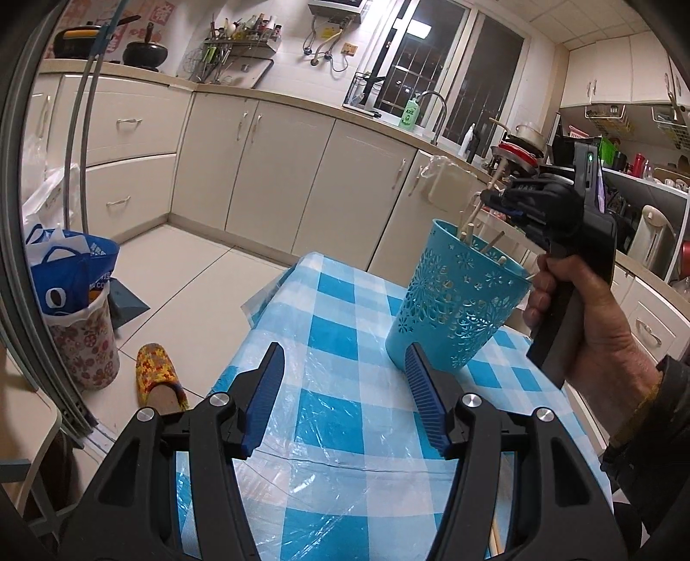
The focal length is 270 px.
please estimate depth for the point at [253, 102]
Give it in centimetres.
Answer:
96.2 cm
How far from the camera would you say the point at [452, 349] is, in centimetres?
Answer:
25.2 cm
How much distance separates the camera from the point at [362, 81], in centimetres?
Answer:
138.7 cm
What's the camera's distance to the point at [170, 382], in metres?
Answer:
0.463 m
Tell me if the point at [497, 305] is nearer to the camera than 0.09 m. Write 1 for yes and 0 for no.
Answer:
0
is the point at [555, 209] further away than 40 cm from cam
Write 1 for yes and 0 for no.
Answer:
0
